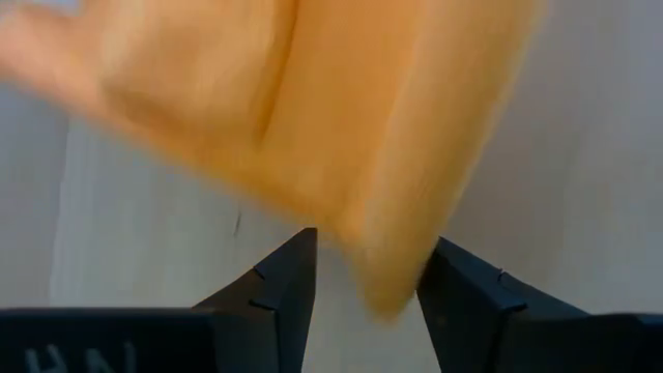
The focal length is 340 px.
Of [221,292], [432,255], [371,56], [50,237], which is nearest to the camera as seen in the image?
[221,292]

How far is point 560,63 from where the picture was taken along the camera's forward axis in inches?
4.49

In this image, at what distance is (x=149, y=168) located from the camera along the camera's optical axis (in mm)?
130

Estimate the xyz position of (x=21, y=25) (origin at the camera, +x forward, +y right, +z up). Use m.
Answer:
(0.125, -0.117, 0.061)

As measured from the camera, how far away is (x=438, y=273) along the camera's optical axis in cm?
8.2

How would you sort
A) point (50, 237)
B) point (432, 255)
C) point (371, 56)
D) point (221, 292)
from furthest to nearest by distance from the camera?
1. point (50, 237)
2. point (371, 56)
3. point (432, 255)
4. point (221, 292)

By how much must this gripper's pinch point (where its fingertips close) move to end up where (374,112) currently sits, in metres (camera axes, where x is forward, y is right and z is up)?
(0.004, 0.003, 0.045)

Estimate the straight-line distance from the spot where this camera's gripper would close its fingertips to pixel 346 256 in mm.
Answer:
18

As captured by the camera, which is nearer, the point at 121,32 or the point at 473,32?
the point at 473,32

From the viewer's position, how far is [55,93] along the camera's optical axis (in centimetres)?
12.5

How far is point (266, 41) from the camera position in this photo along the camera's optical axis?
0.12m

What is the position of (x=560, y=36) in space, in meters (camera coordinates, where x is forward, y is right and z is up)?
(0.113, 0.077, 0.052)

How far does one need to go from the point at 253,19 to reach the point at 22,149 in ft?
0.36

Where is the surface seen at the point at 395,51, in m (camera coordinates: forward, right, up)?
(0.110, 0.020, 0.046)

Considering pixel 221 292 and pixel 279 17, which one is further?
pixel 279 17

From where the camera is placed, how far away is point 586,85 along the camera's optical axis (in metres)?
0.11

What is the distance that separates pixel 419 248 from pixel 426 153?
0.03m

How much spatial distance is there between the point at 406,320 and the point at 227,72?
0.11 meters

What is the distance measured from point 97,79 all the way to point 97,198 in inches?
1.82

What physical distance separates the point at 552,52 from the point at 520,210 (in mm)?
56

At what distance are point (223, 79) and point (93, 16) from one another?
2.24 inches

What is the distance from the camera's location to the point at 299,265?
7.9 centimetres

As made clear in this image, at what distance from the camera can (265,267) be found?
0.250 feet

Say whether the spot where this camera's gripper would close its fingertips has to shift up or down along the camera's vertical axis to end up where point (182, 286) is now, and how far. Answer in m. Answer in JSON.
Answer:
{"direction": "down", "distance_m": 0.019}

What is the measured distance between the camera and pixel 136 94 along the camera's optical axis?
11.9 cm

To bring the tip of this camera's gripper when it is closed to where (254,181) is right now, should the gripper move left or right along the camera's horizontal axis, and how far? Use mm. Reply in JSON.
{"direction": "left", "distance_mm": 39}

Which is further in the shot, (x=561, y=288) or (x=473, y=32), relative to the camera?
(x=561, y=288)
